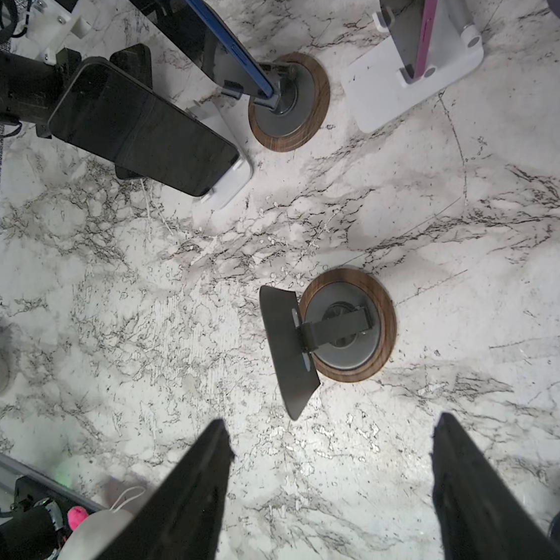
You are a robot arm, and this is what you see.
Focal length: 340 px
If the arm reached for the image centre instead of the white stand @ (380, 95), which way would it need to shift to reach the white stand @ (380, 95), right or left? right
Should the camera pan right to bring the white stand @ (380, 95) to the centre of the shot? yes
